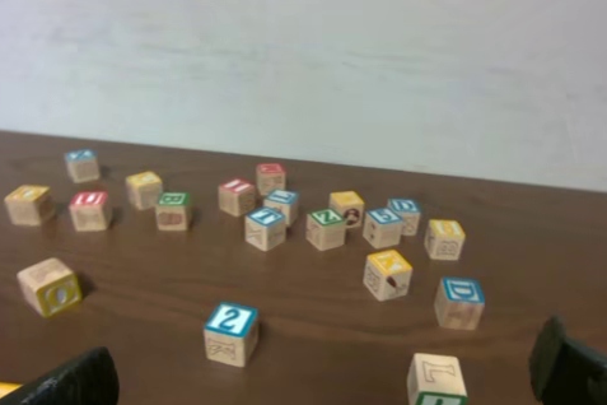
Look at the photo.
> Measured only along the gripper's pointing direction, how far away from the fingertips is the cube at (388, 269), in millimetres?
~236 mm
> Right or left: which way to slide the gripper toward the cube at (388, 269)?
Right
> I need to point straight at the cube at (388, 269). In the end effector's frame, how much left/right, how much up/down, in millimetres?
59 mm right; 108 mm down
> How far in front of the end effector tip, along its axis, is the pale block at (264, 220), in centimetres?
~29.9 cm
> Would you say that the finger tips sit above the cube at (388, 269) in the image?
No
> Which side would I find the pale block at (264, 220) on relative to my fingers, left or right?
Left
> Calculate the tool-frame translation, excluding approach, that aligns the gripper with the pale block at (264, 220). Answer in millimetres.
55 mm left; 91 mm down
